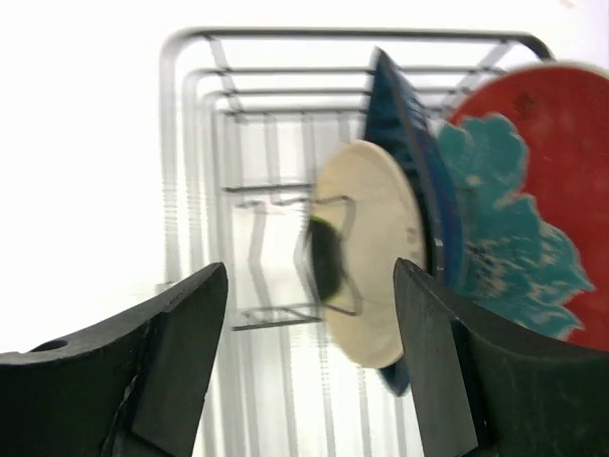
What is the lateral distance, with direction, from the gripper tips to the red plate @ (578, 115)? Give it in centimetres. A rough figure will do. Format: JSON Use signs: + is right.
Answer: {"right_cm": 14}
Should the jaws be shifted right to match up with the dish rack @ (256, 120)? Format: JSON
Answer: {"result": false}
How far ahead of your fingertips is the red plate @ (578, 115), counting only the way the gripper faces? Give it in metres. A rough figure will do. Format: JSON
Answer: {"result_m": 0.09}
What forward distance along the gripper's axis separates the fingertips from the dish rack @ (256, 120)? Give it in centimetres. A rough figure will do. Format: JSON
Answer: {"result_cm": 20}
